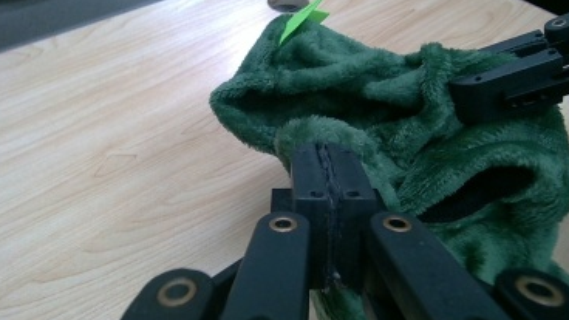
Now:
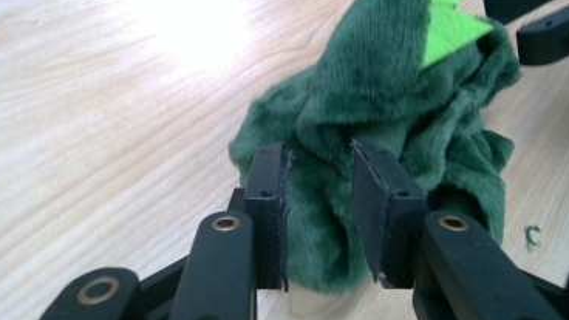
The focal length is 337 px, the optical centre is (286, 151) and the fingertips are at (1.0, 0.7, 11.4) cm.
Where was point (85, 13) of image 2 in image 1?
[183, 145]
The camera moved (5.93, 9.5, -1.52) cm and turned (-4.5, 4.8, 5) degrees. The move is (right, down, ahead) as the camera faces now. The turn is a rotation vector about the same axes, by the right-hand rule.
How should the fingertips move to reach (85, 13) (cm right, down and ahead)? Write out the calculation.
In image 1: (183, 145)
Lens distortion: small
With the camera's turn undone = (183, 145) rotated by (4.5, -4.8, -5) degrees = (150, 128)
Shift in y = 128 - 13 = 115 px
Pixels from centre = 128 - 151 = -23 px
Depth = (focal length * move down - pixels from centre * move ahead) / shift = (337 * 9.5 - (-23) * (-1.52)) / 115 = (3201.5 - 34.96) / 115 = 3166.54 / 115 = 27.5 cm
Right of the camera ~ -16.6 cm
Down from the camera ~ -11.5 cm
Offset = (right, down, depth) - fingertips = (-16.6, -11.5, 27.5) - (1.0, 0.7, 11.4) = (-17.6, -12.2, 16.1) cm
Would the fingertips close on that exact spot? no
